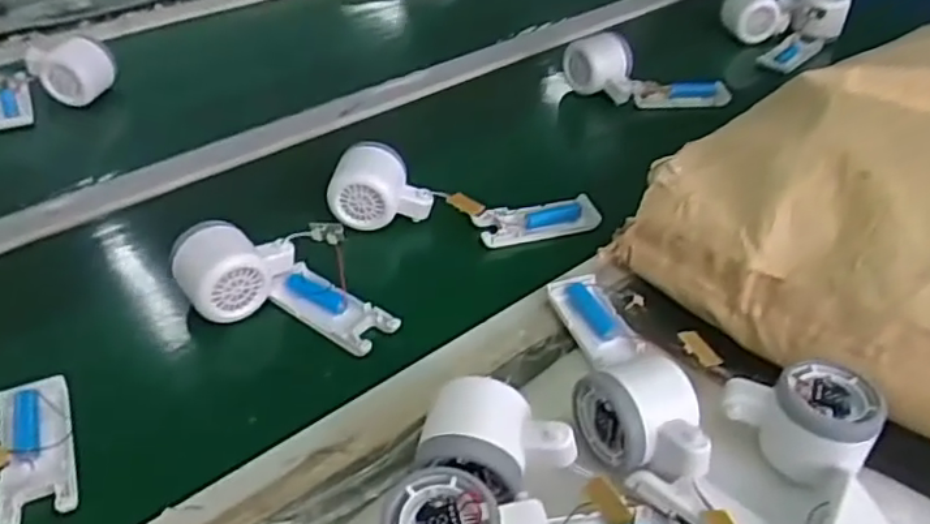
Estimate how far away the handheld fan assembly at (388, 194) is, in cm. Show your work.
Endpoints: (337, 163), (596, 227)
Actual size: about 22.2 cm
Apparent size = sqrt((596 - 337)^2 + (227 - 163)^2) = 267 px
Focal length: about 760 px
Depth = focal length * actual size / apparent size = 760 * 22.2 / 267 = 63.2 cm
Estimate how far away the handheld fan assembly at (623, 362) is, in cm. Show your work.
Endpoints: (588, 274), (638, 468)
Actual size: about 12.8 cm
Apparent size = sqrt((638 - 588)^2 + (468 - 274)^2) = 200 px
Depth = focal length * actual size / apparent size = 760 * 12.8 / 200 = 48.6 cm
